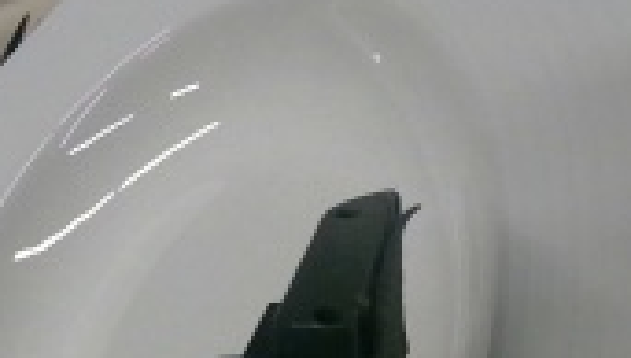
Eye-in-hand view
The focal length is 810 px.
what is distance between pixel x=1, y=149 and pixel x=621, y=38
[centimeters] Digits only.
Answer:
15.9
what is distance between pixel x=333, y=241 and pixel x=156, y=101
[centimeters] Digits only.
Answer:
10.8
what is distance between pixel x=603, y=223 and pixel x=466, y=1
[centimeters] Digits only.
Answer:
4.0
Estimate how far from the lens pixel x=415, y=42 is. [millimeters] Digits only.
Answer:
118
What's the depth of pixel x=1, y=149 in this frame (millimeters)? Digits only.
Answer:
208
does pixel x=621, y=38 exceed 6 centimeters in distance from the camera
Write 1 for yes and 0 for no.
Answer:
1
